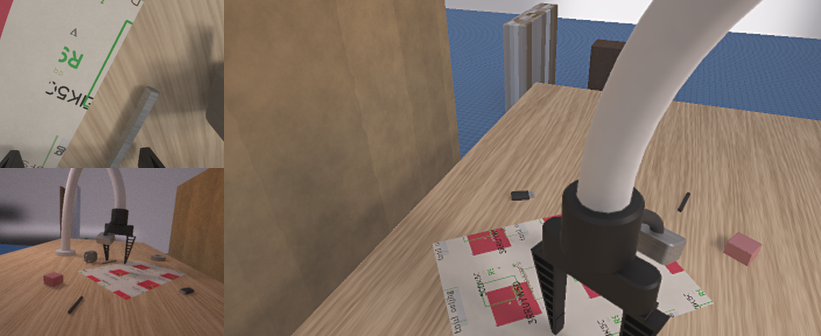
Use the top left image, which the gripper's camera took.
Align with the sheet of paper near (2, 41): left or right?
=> left
